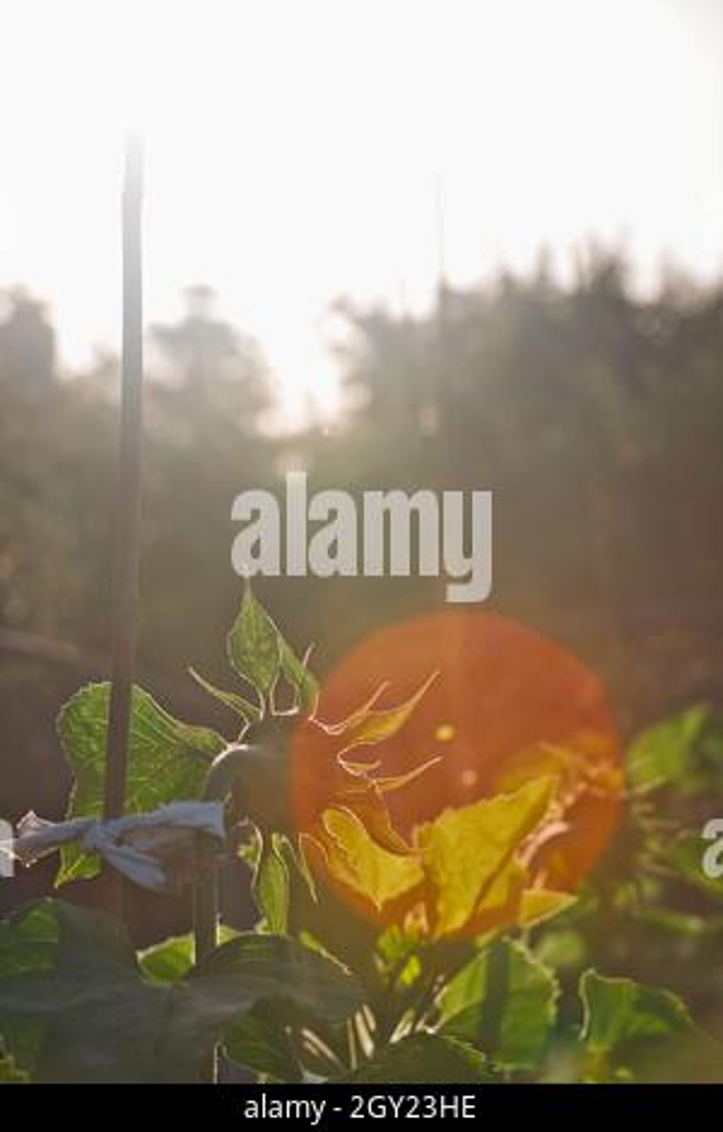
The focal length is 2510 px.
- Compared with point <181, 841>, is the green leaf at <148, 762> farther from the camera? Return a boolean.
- true
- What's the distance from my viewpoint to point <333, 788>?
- about 2.07 m
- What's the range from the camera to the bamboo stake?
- about 2.20 m
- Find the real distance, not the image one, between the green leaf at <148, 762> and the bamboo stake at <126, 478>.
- about 0.28 m
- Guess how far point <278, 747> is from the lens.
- about 2.08 m
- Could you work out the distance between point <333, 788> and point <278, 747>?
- about 0.06 m
